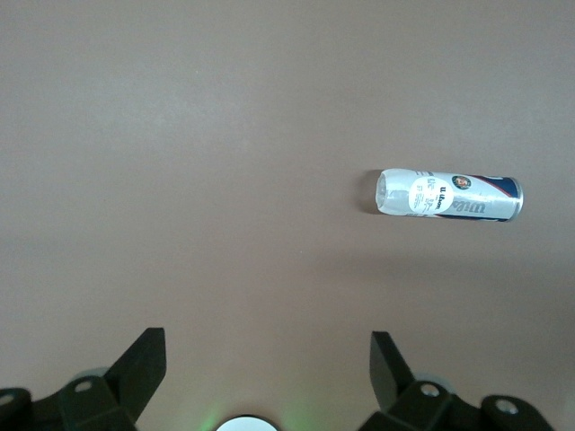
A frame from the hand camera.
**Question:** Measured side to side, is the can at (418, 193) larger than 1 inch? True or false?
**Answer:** true

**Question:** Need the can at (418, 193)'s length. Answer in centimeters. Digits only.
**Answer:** 22.4

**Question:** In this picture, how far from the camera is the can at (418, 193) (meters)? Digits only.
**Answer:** 0.530

